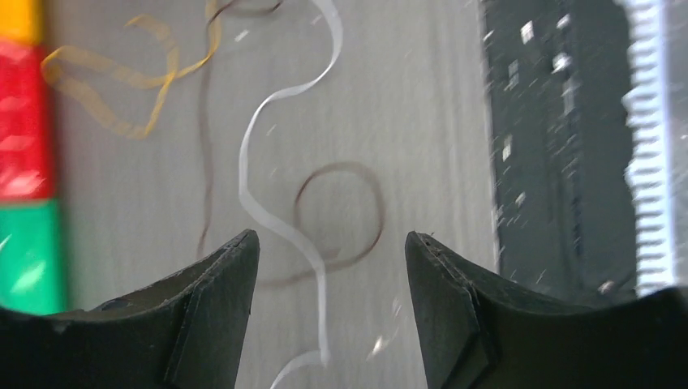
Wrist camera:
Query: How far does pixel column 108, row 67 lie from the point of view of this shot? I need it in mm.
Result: 289 millimetres
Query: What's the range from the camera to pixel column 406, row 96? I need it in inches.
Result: 10.8 inches
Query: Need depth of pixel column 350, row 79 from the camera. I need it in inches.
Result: 10.9 inches
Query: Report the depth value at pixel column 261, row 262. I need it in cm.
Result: 29.0 centimetres
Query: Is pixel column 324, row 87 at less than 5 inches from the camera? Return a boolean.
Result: False
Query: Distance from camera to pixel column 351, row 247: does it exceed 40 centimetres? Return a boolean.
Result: False
